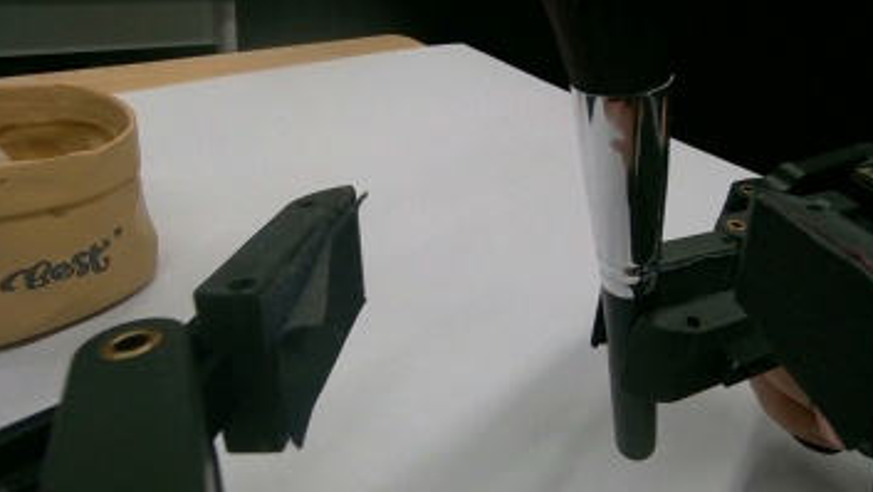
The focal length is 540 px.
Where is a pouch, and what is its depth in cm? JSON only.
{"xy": [50, 221], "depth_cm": 18.8}
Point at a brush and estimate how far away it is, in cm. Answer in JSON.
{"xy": [621, 184], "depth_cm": 9.0}
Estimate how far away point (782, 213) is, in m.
0.081
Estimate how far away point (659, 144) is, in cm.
8.7
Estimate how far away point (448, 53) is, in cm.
62.6
